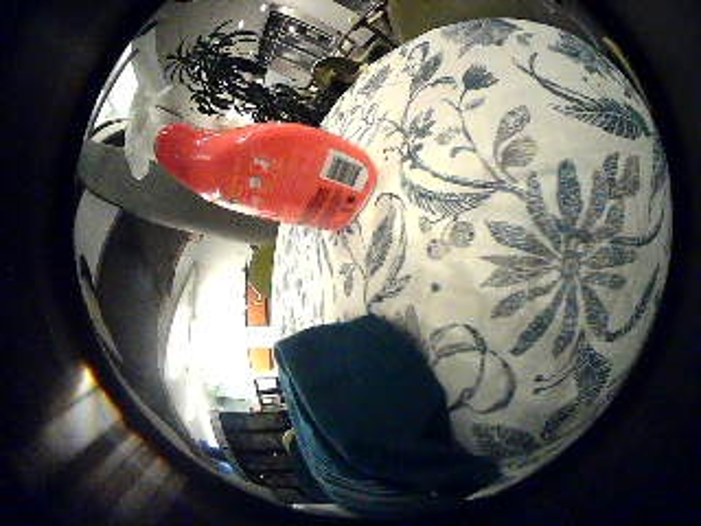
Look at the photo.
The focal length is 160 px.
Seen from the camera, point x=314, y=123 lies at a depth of 135 centimeters.
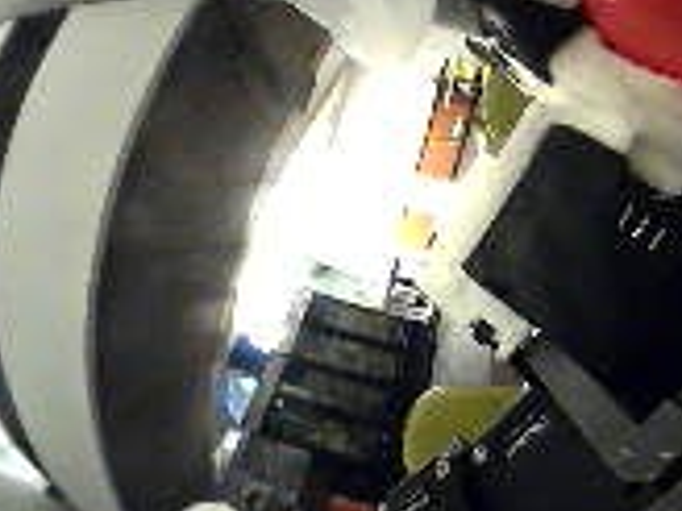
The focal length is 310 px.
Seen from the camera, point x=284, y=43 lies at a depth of 207 centimeters.
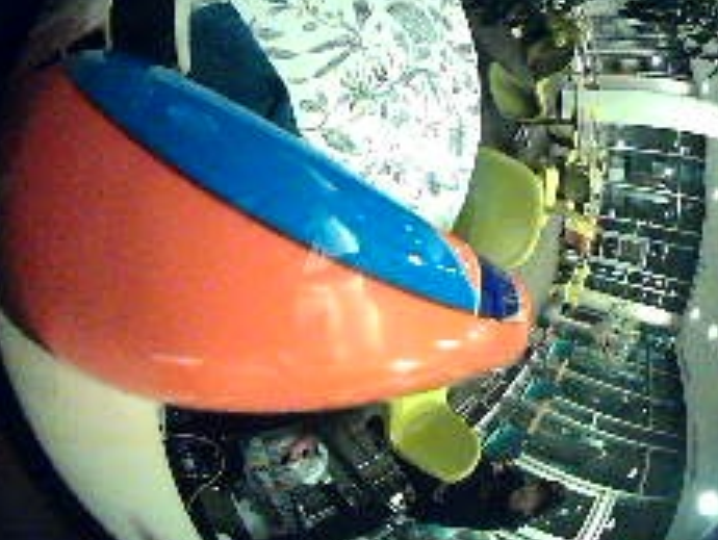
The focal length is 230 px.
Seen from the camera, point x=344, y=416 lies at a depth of 167 centimeters.
